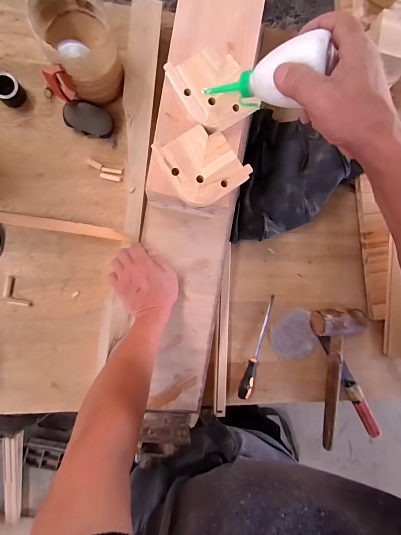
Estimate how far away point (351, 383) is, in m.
0.63
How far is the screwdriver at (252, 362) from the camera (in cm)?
61.9
